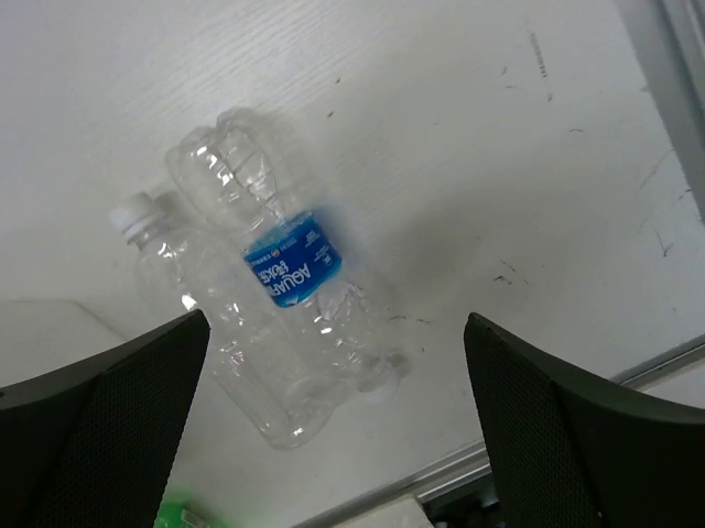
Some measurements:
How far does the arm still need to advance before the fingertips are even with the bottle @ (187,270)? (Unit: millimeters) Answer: Looks like 126 millimeters.
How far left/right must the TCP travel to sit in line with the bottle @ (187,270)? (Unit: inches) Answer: About 4.8 inches left, I think.
